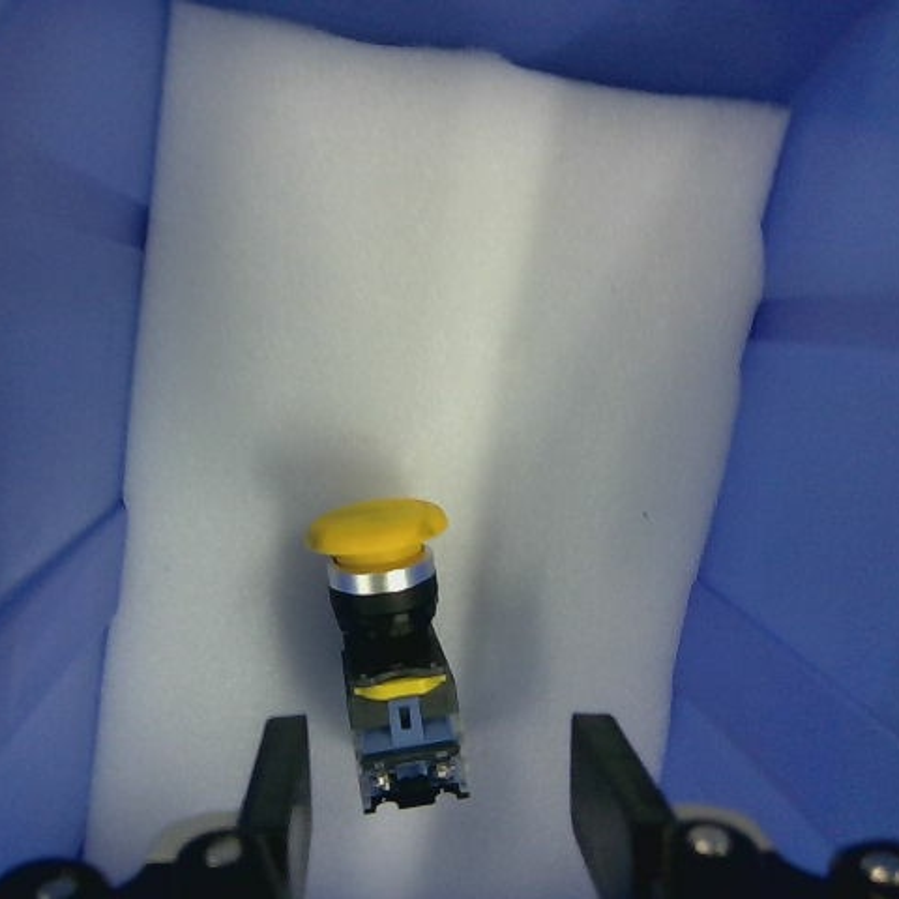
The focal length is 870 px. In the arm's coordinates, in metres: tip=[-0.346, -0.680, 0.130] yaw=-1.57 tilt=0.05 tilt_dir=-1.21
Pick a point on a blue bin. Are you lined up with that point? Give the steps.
Blue bin: pixel (823, 716)
Going straight down, the gripper lands at: (409, 651)
Gap right in the image ≈ 0.091 m
Gap up in the image ≈ -0.007 m
Image right, in the arm's axes = (cos(yaw), sin(yaw)) = (cos(-1.57), sin(-1.57)) = (0.001, -1.000)
Image up, in the arm's axes = (-sin(yaw), cos(yaw)) = (1.000, 0.001)
Move = gap right × image right + gap up × image up = 0.091 × (0.001, -1.000) + (-0.007) × (1.000, 0.001) = (-0.007, -0.091) m
Target = tip + move = (-0.346, -0.680) + (-0.007, -0.091) = (-0.353, -0.771) m
Distance to move = √((-0.007)² + (-0.091)²) = 0.091 m
Lined up (within 0.02 m)? 0.091 ≥ 0.02, so no
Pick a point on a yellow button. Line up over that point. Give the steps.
Yellow button: pixel (377, 534)
Going straight down, the gripper lands at: (409, 651)
Gap right in the image ≈ -0.008 m
Gap up in the image ≈ 0.031 m
Image right, in the arm's axes = (cos(yaw), sin(yaw)) = (cos(-1.57), sin(-1.57)) = (0.001, -1.000)
Image up, in the arm's axes = (-sin(yaw), cos(yaw)) = (1.000, 0.001)
Move = gap right × image right + gap up × image up = -0.008 × (0.001, -1.000) + 0.031 × (1.000, 0.001) = (0.031, 0.008) m
Target = tip + move = (-0.346, -0.680) + (0.031, 0.008) = (-0.315, -0.672) m
Distance to move = √(0.031² + 0.008²) = 0.032 m
Lined up to begin with (within 0.02 m)? 0.032 ≥ 0.02, so no
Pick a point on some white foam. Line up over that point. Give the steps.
White foam: pixel (456, 280)
Going straight down, the gripper lands at: (409, 651)
Gap right in the image ≈ 0.017 m
Gap up in the image ≈ 0.099 m
Image right, in the arm's axes = (cos(yaw), sin(yaw)) = (cos(-1.57), sin(-1.57)) = (0.001, -1.000)
Image up, in the arm's axes = (-sin(yaw), cos(yaw)) = (1.000, 0.001)
Move = gap right × image right + gap up × image up = 0.017 × (0.001, -1.000) + 0.099 × (1.000, 0.001) = (0.099, -0.017) m
Target = tip + move = (-0.346, -0.680) + (0.099, -0.017) = (-0.247, -0.697) m
Distance to move = √(0.099² + (-0.017)²) = 0.100 m
Lined up to begin with (within 0.02 m)? 0.100 ≥ 0.02, so no
